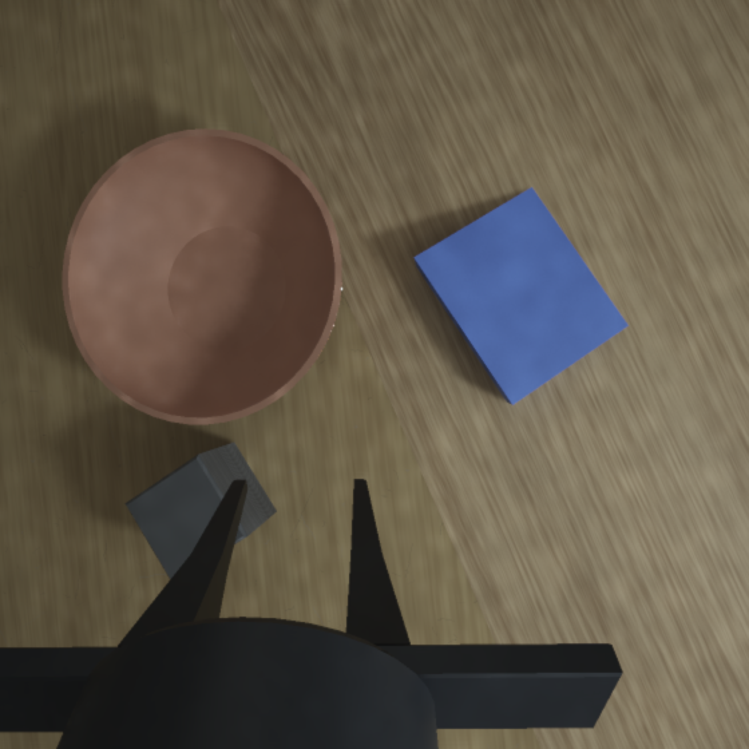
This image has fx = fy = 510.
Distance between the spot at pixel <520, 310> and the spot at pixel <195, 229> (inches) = 8
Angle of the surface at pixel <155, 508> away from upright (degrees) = 90
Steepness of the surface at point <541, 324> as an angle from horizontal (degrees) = 16
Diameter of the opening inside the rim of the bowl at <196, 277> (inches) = 6
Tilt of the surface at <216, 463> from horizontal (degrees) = 90
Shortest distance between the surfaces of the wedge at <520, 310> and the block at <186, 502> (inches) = 6
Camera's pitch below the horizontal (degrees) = 83
